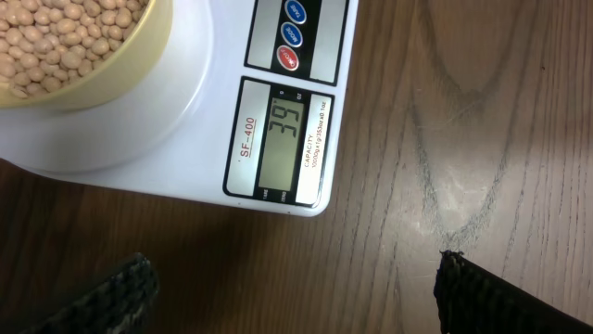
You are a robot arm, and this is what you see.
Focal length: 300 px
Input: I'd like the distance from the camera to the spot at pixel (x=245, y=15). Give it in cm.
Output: 17.4
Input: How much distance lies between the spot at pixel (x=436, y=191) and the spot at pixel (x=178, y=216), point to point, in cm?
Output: 16.9
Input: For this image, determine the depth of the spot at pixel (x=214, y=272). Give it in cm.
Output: 18.5
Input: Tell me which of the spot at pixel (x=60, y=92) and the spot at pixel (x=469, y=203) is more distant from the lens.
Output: spot at pixel (x=469, y=203)
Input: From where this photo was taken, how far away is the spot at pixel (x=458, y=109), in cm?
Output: 20.7
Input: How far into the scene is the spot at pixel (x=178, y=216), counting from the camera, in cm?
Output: 18.6
